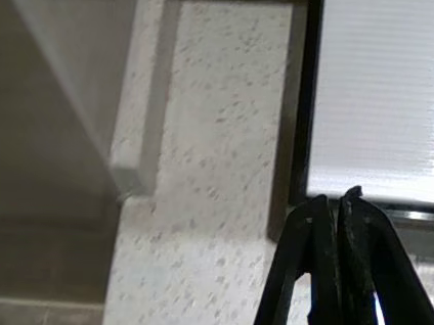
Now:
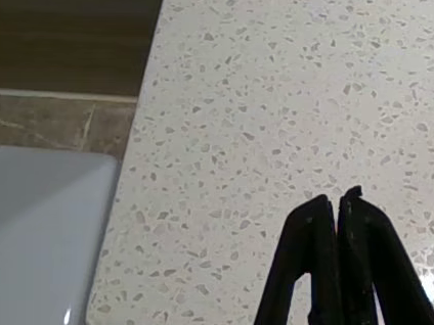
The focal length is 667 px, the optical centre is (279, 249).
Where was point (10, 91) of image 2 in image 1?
out of view
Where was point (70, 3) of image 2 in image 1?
[12, 264]
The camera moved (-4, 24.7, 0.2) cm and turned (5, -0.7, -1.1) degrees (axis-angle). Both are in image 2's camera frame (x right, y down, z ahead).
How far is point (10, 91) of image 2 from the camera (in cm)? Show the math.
Match in image 1: out of view, so can't triangulate
Depth: about 62.9 cm
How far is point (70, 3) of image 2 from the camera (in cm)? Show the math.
Match in image 1: (12, 264)
Lens distortion: small
With the camera's turn undone = (12, 264) rotated by (-5, 0.7, 1.1) degrees = (19, 317)
Parallax in y = 317 - 3 = 314 px
Pixels from centre = 317 - 249 = 68 px
Depth = (focal length * move down - pixels from centre * move ahead) / parallax = (667 * 24.7 - 68 * 0.2) / 314 = (16474.9 - 13.6) / 314 = 16461.3 / 314 = 52.4 cm
